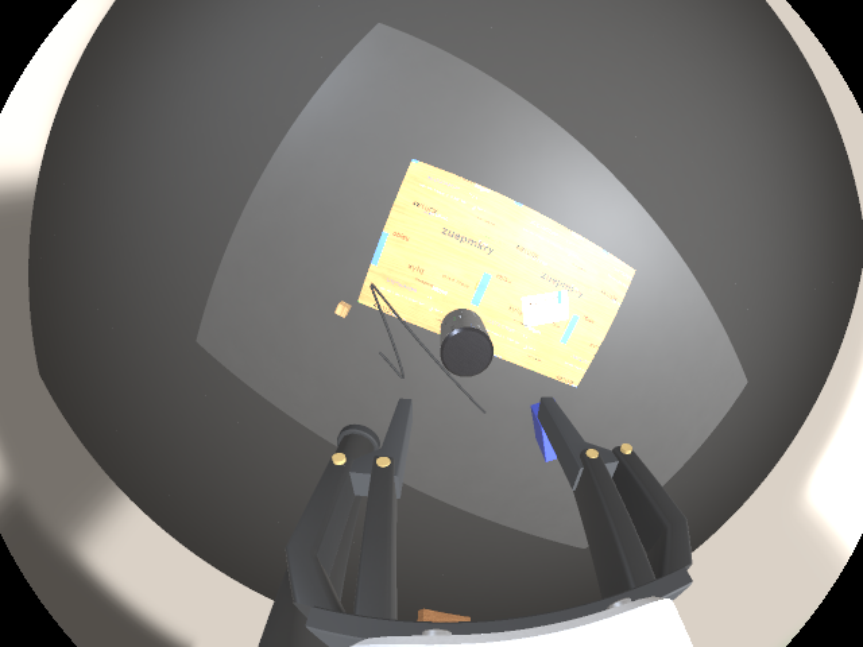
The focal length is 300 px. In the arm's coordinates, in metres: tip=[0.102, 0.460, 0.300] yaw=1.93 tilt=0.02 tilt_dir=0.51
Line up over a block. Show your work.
Block: at (343, 309)
Going straight down, the gripper lands at: (451, 283)
Gap right in the image ≈ -0.179 m
Gap up in the image ≈ -0.039 m
Image right, in the arm's axes = (cos(yaw), sin(yaw)) = (cos(1.93), sin(1.93)) = (-0.352, 0.936)
Image up, in the arm's axes = (-sin(yaw), cos(yaw)) = (-0.936, -0.352)
Move = gap right × image right + gap up × image up = -0.179 × (-0.352, 0.936) + (-0.039) × (-0.936, -0.352) = (0.100, -0.154) m
Goal = tip + move = (0.102, 0.460) + (0.100, -0.154) = (0.202, 0.306) m
Distance to move = √(0.100² + (-0.154)²) = 0.184 m
Lined up before the move (within 0.02 m)? 0.184 ≥ 0.02, so no
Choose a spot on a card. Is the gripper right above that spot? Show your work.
Card: at (545, 307)
Going straight down, the gripper lands at: (451, 283)
Gap right in the image ≈ 0.164 m
Gap up in the image ≈ -0.039 m
Image right, in the arm's axes = (cos(yaw), sin(yaw)) = (cos(1.93), sin(1.93)) = (-0.352, 0.936)
Image up, in the arm's axes = (-sin(yaw), cos(yaw)) = (-0.936, -0.352)
Move = gap right × image right + gap up × image up = 0.164 × (-0.352, 0.936) + (-0.039) × (-0.936, -0.352) = (-0.021, 0.167) m
Goal = tip + move = (0.102, 0.460) + (-0.021, 0.167) = (0.081, 0.627) m
Distance to move = √((-0.021)² + 0.167²) = 0.168 m
Lined up (within 0.02 m)? 0.168 ≥ 0.02, so no
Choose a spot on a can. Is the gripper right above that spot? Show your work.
Can: at (464, 344)
Going straight down, the gripper lands at: (451, 283)
Gap right in the image ≈ 0.015 m
Gap up in the image ≈ -0.063 m
Image right, in the arm's axes = (cos(yaw), sin(yaw)) = (cos(1.93), sin(1.93)) = (-0.352, 0.936)
Image up, in the arm's axes = (-sin(yaw), cos(yaw)) = (-0.936, -0.352)
Move = gap right × image right + gap up × image up = 0.015 × (-0.352, 0.936) + (-0.063) × (-0.936, -0.352) = (0.054, 0.036) m
Goal = tip + move = (0.102, 0.460) + (0.054, 0.036) = (0.156, 0.496) m
Distance to move = √(0.054² + 0.036²) = 0.065 m
Lined up (within 0.02 m)? 0.065 ≥ 0.02, so no
